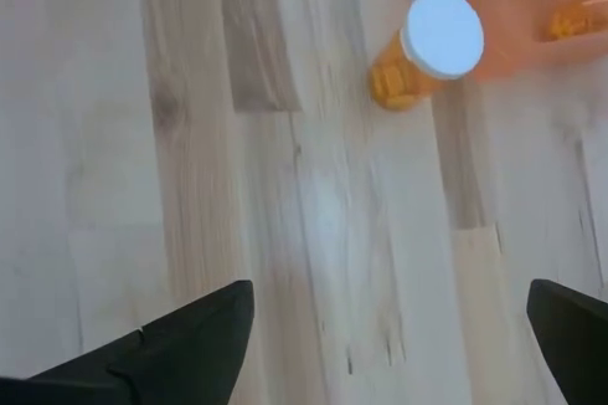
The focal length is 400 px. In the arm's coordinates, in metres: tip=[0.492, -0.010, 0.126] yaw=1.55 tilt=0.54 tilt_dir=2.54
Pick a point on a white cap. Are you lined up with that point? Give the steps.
White cap: at (442, 31)
Spot straight below the gripper: (300, 275)
Gap right in the image: about 0.059 m
Gap up in the image: about 0.126 m
Image right, in the arm's axes = (cos(yaw), sin(yaw)) = (cos(1.55), sin(1.55)) = (0.021, 1.000)
Image up, in the arm's axes = (-sin(yaw), cos(yaw)) = (-1.000, 0.021)
Move = gap right * image right + gap up * image up = 0.059 * (0.021, 1.000) + 0.126 * (-1.000, 0.021) = (-0.125, 0.062) m
Goal = tip + move = (0.492, -0.010) + (-0.125, 0.062) = (0.367, 0.052) m
Length of the move = sqrt((-0.125)^2 + 0.062^2) = 0.140 m
Lined up (within 0.02 m)? 0.140 >= 0.02, so no
